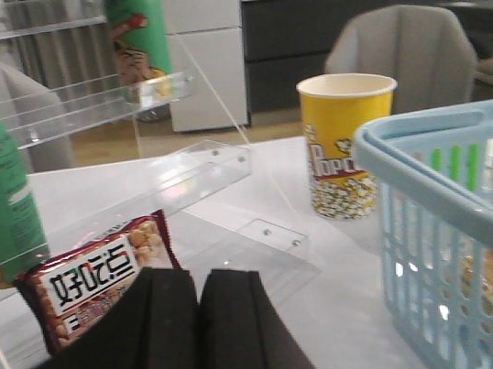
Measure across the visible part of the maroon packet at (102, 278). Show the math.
True span ≈ 13.1 cm
Edge pixels: (35, 315), (169, 243)
Apparent span = √((169 − 35)² + (315 − 243)²) = 152 px
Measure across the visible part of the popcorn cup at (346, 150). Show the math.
True span ≈ 19.9 cm
Edge pixels: (346, 73), (346, 218)
Apparent span = 218 − 73 = 145 px
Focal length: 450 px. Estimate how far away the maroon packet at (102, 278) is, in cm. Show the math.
Depth = focal length × true span ÷ apparent span = 450 × 13.1 ÷ 152 = 38.8 cm
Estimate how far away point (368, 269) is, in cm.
51.9
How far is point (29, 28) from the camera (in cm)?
49.8
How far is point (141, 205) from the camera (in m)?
0.441
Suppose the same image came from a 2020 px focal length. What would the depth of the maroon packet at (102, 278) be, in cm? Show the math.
Depth = focal length × true span ÷ apparent span = 2020 × 13.1 ÷ 152 = 174.1 cm
